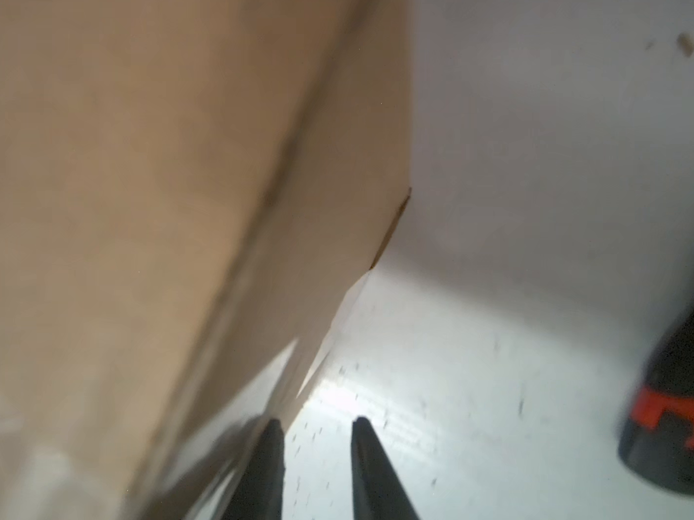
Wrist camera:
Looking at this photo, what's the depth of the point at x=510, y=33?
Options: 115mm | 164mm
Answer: 164mm
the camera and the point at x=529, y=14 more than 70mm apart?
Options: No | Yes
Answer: Yes
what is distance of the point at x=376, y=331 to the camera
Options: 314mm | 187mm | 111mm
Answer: 187mm
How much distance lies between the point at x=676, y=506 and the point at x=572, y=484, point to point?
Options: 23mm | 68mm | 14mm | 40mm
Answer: 40mm
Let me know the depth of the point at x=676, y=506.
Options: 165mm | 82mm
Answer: 165mm
